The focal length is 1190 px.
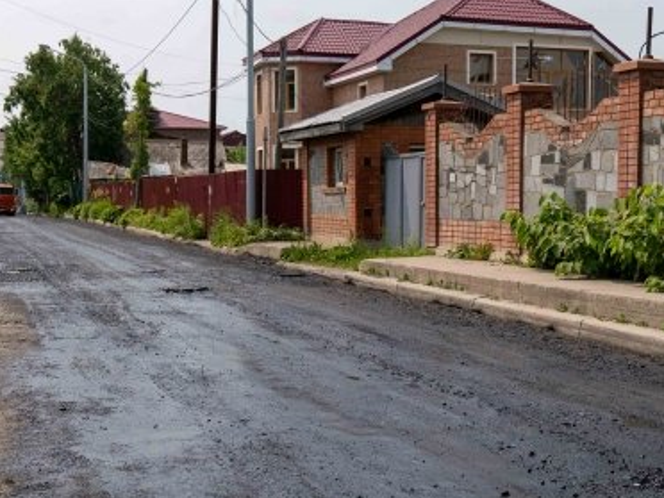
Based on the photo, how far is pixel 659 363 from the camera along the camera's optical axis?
409 inches

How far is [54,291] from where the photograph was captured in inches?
718

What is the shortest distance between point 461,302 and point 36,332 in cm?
566

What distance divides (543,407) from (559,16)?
36.0m

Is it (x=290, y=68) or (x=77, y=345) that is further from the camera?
(x=290, y=68)

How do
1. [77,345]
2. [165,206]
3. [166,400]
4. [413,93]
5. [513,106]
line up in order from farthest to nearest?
[165,206], [413,93], [513,106], [77,345], [166,400]

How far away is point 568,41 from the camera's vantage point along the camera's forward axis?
41.6 metres

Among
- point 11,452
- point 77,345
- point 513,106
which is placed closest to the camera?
point 11,452

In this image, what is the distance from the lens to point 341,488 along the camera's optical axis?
605 cm

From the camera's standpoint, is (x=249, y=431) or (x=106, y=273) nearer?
(x=249, y=431)

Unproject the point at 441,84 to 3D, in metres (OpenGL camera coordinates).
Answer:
(2.54, 3.79, -27.53)

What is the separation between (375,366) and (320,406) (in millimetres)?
1870

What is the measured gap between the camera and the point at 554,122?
714 inches

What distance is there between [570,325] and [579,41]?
3031 cm

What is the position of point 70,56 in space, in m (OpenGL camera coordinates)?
(-16.41, 12.12, -77.34)

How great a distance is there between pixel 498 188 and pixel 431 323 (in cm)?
701

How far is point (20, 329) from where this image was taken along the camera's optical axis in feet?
43.8

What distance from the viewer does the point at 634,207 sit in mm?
14836

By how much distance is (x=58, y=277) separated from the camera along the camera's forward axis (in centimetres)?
2114

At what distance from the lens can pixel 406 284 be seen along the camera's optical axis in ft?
60.2

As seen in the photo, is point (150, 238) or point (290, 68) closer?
point (150, 238)

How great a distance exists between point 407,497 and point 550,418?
2147 millimetres

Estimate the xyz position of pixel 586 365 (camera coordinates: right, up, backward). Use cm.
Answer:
(222, -101, -1021)
